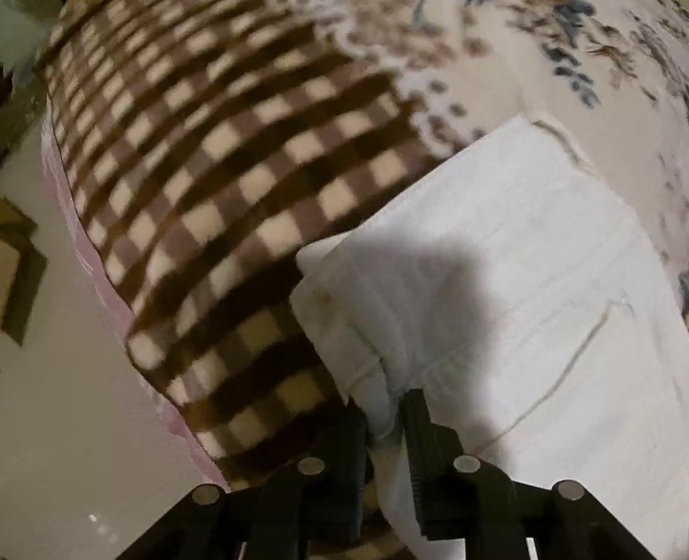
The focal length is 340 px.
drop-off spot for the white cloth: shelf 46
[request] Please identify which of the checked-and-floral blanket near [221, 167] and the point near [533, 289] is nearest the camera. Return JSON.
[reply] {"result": "point near [533, 289]"}
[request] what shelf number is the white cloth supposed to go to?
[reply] shelf 46
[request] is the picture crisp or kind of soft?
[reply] it's kind of soft and a bit grainy, without much fine detail.
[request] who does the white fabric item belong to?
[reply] can't tell from the photo
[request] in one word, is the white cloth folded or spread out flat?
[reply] folded
